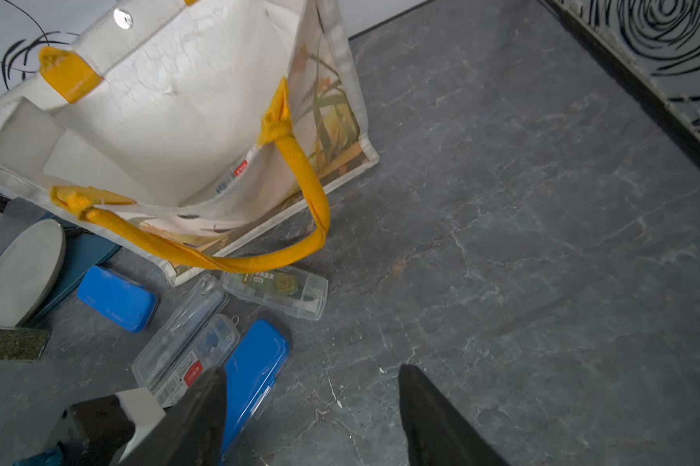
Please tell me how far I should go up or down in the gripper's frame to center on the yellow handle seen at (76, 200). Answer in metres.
up: 0.032
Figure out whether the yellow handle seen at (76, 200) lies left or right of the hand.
left
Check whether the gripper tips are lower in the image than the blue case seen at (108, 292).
yes
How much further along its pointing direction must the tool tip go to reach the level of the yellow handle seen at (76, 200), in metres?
0.081
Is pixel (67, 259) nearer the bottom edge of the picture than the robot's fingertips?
no
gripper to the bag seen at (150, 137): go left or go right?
left
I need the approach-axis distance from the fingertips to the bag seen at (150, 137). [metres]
0.232
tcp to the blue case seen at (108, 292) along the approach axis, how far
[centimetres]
23.9
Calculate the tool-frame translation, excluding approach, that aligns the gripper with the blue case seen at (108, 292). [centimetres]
left: 29.7, down: 16.1
